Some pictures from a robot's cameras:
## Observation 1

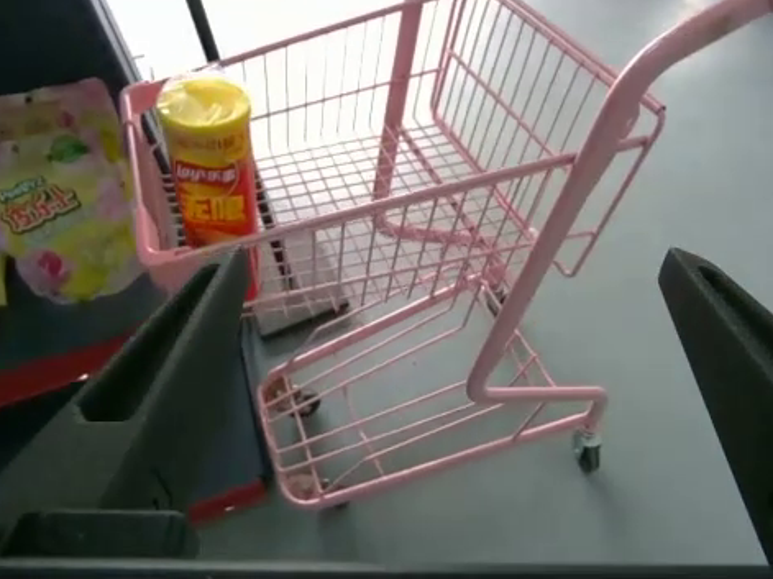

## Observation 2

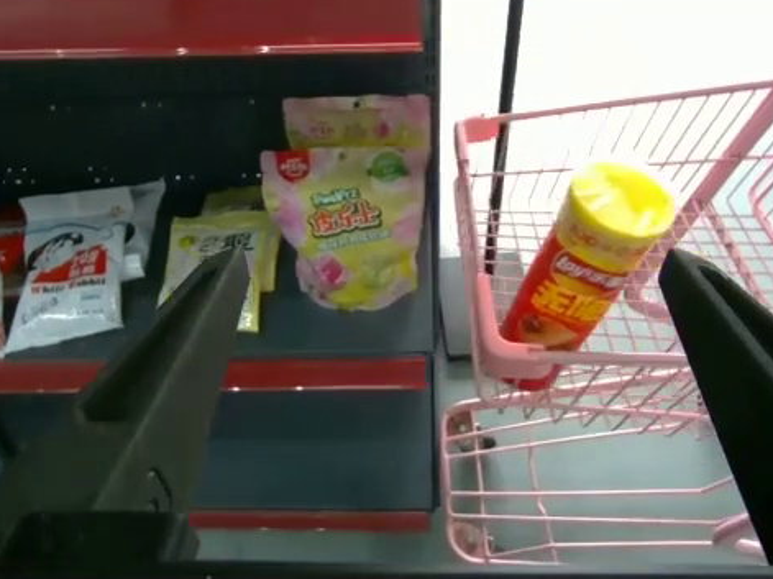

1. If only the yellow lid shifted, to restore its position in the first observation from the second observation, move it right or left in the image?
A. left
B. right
A.
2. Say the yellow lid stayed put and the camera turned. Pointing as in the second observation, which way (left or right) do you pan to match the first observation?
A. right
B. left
A.
